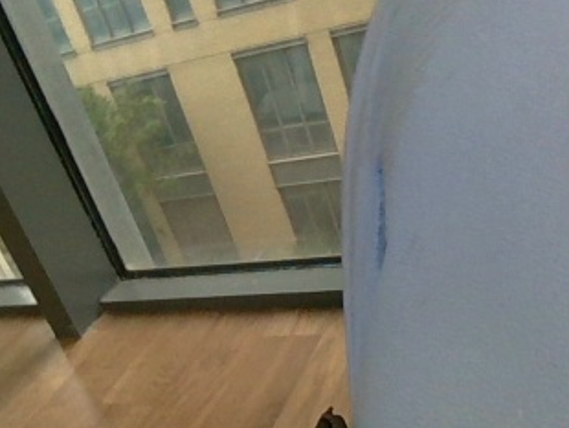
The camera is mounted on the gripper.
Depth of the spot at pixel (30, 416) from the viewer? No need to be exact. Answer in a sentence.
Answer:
The distance from the camera to the spot at pixel (30, 416) is 128 cm.
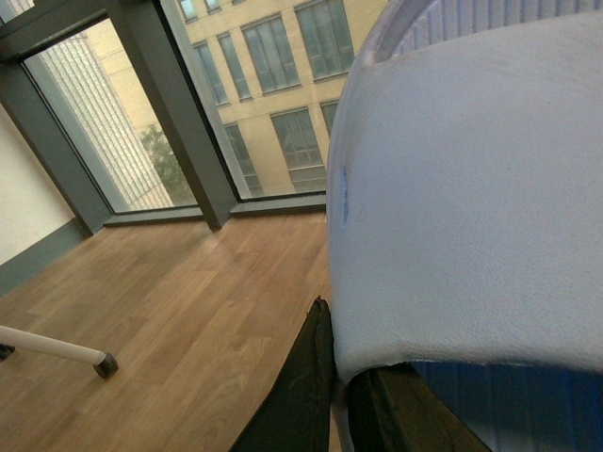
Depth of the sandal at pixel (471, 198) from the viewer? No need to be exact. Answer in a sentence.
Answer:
The distance from the camera to the sandal at pixel (471, 198) is 7 cm.
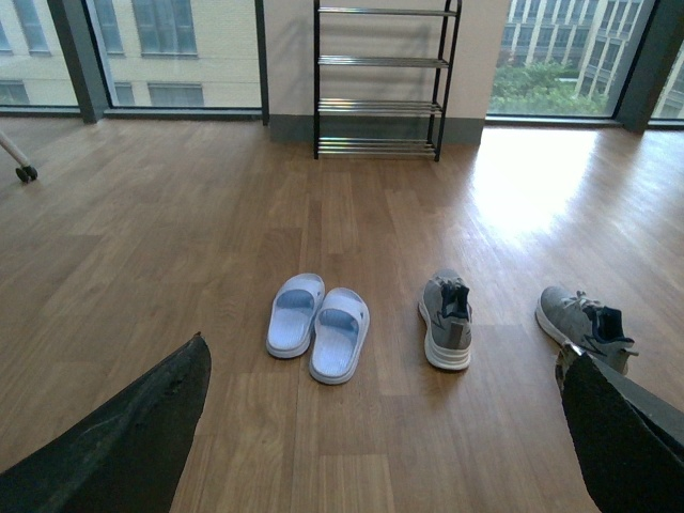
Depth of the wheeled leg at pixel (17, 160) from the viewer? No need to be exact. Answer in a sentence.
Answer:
The distance from the camera to the wheeled leg at pixel (17, 160) is 145 cm.
